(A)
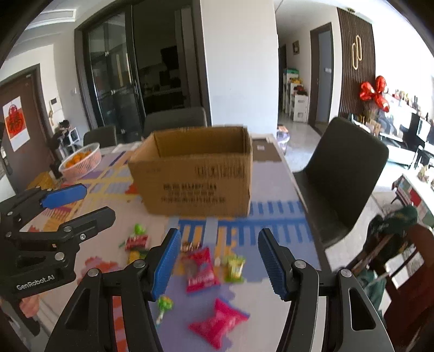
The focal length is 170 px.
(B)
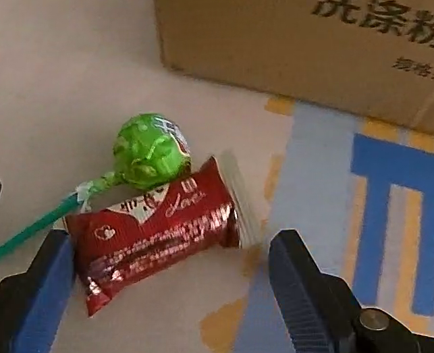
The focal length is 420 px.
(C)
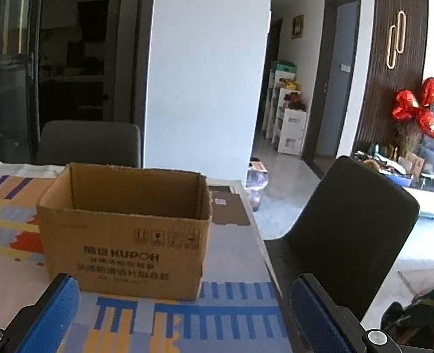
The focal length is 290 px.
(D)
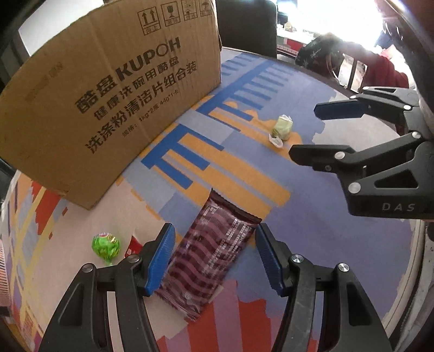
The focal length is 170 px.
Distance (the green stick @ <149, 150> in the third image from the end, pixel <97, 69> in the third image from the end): 6.3 cm
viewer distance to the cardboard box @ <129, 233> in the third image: 34.3 cm
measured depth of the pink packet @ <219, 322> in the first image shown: 16.3 cm
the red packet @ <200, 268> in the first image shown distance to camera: 24.9 cm
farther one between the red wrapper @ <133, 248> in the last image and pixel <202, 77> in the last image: Pixel <202, 77> in the last image
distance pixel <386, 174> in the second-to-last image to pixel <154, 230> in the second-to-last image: 230.5 cm
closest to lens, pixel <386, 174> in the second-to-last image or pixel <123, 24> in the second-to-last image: Pixel <123, 24> in the second-to-last image
